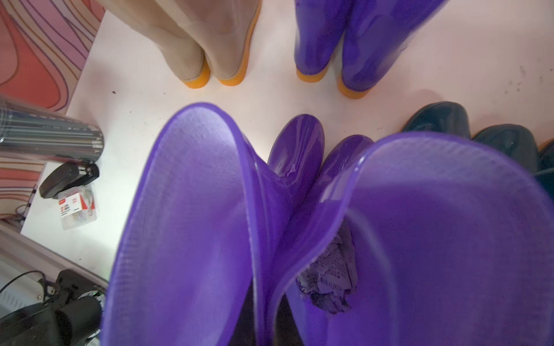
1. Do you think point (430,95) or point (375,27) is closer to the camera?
point (375,27)
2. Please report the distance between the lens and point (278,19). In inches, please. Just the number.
14.9
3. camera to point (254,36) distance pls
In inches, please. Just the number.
15.1
